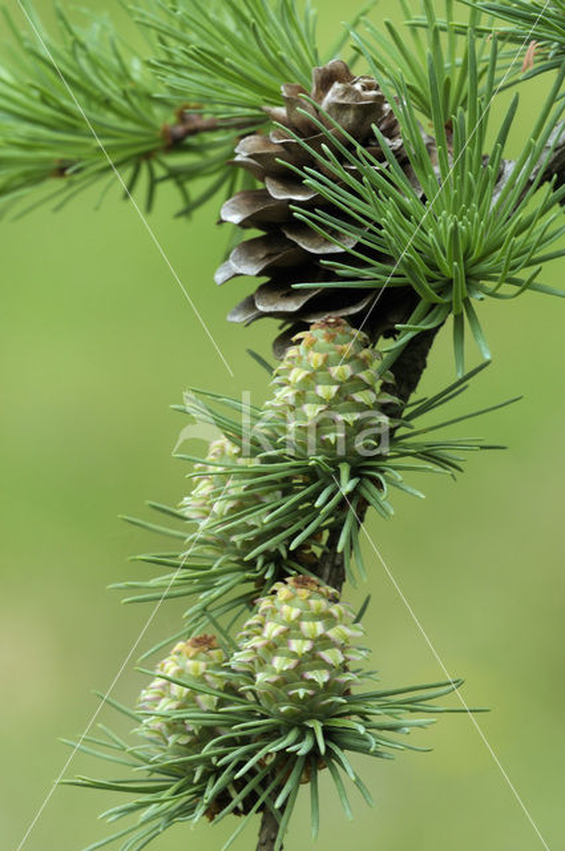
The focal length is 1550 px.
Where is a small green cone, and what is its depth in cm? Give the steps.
Position in the image: (301, 649)
Edges: (297, 718), (303, 576)
Apparent size = √((303 - 297)² + (718 - 576)²) = 142 px
Actual size ≈ 1.5 cm
Distance from the camera = focal length × actual size / apparent size = 1550 × 1.5 / 142 = 16.4 cm
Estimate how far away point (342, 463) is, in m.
0.166
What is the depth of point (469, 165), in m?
0.159
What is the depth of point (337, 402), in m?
0.166
